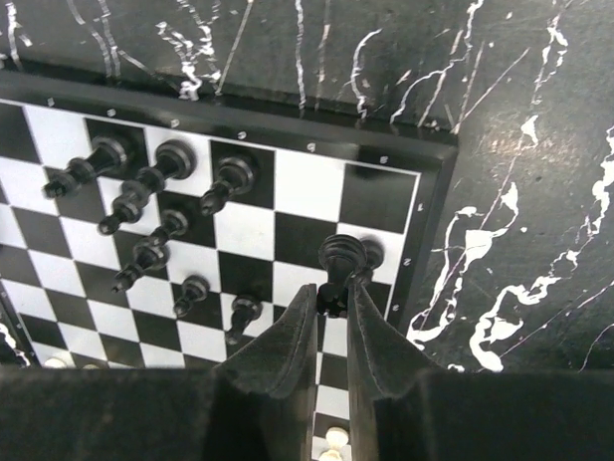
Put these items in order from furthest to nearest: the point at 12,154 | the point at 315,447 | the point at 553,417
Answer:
1. the point at 315,447
2. the point at 12,154
3. the point at 553,417

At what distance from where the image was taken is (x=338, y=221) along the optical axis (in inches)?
8.10

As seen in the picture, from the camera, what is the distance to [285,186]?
0.202 m

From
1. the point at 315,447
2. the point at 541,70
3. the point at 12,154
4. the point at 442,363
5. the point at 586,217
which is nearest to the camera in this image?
the point at 541,70

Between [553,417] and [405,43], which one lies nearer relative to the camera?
[553,417]

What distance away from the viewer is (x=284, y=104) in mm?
198

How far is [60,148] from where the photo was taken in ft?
0.736

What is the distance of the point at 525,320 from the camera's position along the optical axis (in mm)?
230

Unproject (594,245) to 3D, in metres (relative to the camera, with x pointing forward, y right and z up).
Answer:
(0.196, 0.138, -0.007)

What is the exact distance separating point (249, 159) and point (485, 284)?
0.453 ft

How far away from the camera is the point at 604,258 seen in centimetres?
19.8

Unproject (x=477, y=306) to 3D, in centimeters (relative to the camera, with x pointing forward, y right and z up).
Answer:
(23.3, 9.5, -4.2)

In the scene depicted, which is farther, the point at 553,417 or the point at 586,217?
the point at 586,217

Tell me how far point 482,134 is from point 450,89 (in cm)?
2.5

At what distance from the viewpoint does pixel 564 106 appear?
0.167 m

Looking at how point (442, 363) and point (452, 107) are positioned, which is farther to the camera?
point (442, 363)

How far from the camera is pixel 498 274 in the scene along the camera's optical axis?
0.219 meters

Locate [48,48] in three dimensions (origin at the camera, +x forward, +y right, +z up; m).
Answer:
(0.214, -0.123, 0.087)

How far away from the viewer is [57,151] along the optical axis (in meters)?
0.226

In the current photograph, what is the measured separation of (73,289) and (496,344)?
26.7 centimetres

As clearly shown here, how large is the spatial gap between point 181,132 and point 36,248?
142 millimetres

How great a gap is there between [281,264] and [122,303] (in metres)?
0.119
